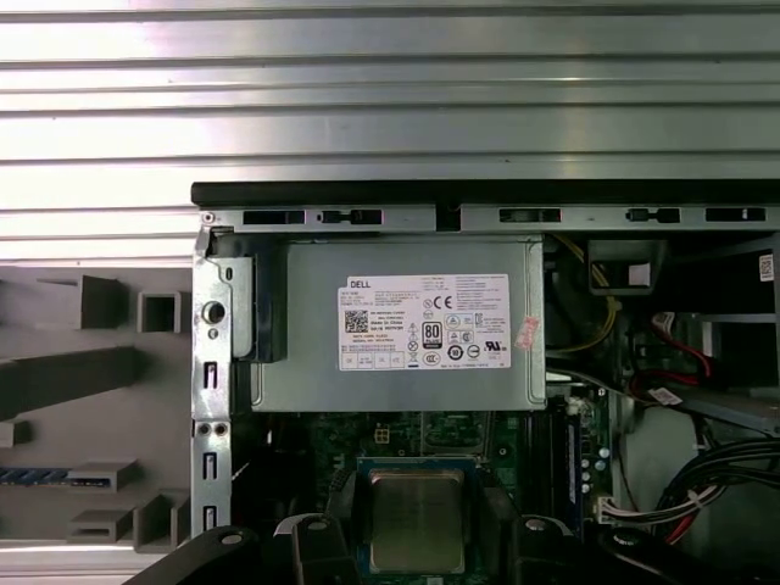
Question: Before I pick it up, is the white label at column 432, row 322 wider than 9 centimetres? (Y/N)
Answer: N

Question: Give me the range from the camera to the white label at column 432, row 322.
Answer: roughly 21.9 centimetres

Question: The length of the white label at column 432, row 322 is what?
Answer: roughly 7.7 centimetres

